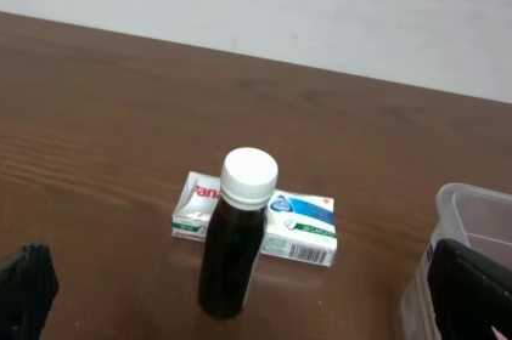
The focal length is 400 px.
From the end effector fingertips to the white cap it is eleven centimetres.
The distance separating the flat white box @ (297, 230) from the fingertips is twenty centimetres.
